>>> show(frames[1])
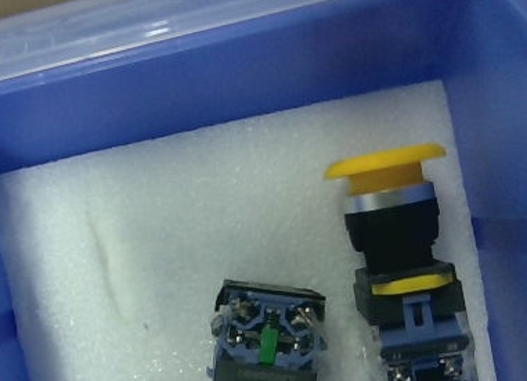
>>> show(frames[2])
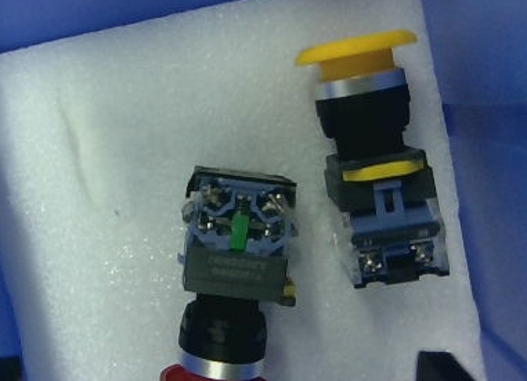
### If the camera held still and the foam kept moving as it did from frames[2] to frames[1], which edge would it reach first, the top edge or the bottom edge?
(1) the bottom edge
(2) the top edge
1

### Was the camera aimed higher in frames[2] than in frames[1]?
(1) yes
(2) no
2

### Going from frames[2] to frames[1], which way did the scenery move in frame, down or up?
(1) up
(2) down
2

